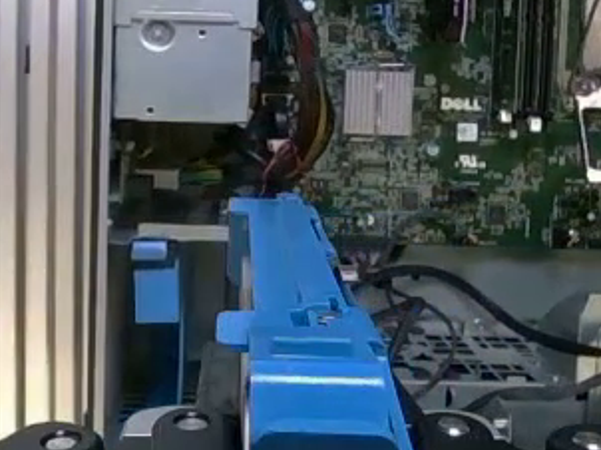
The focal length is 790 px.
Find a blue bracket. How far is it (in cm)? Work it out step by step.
Pixel: (325, 415)
Edge pixels: (246, 404), (391, 376)
Size in the image = sqrt((391 - 246)**2 + (404 - 376)**2) = 148 px
Physical size ~ 2.1 cm
Depth = focal length * physical size / size in the image = 790 * 2.1 / 148 = 11.2 cm
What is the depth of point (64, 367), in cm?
55.2
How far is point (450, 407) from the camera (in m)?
0.44
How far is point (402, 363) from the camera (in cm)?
47.6
